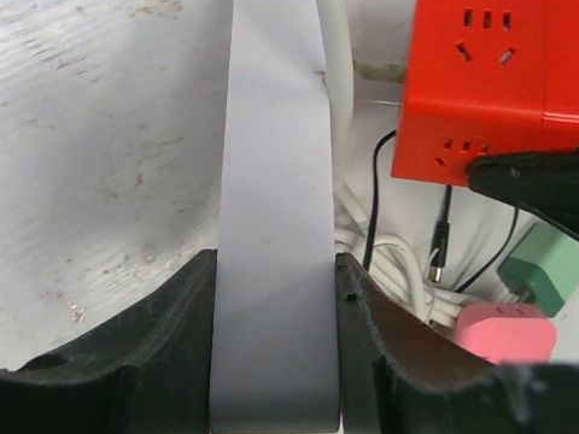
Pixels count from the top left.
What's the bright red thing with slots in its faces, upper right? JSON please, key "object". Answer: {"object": "power socket block"}
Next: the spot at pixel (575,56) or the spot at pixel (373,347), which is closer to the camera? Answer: spot at pixel (373,347)
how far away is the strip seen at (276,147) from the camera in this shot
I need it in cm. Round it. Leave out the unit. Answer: 15
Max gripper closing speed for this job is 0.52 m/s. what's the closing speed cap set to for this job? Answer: 0.52 m/s
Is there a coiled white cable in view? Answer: Yes, a white cable is bunched up on the right side.
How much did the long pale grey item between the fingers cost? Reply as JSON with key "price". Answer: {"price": "can't tell from the photo"}
